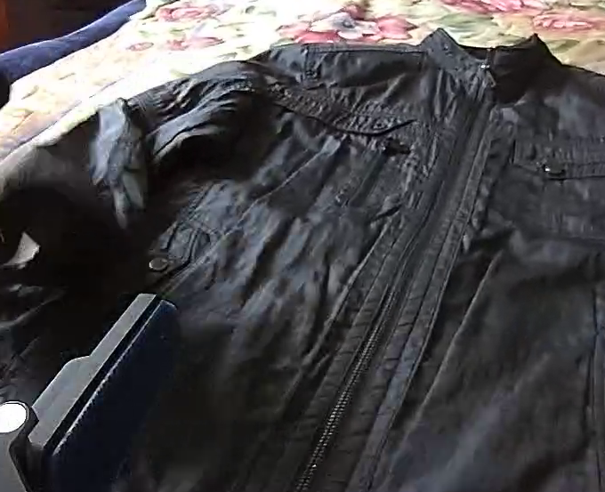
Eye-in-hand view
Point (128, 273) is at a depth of 34 centimetres.
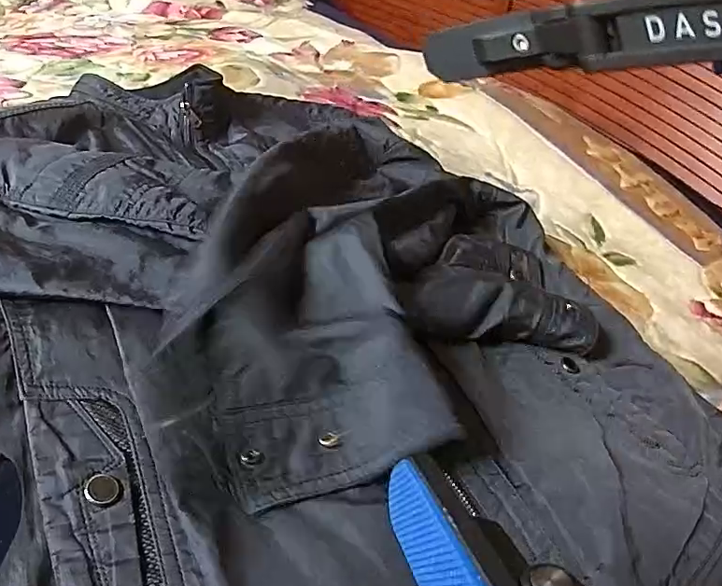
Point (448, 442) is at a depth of 28 centimetres.
